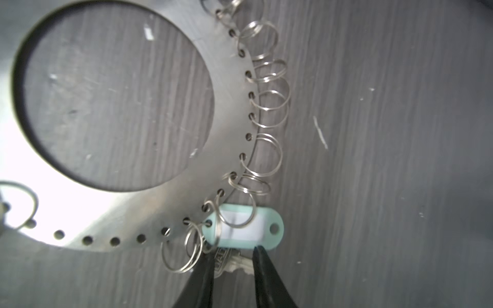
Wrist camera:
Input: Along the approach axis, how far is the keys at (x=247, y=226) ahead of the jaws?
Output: Only counting the approach direction, the keys at (x=247, y=226) is forward of the fingertip plane by 0.5 in.
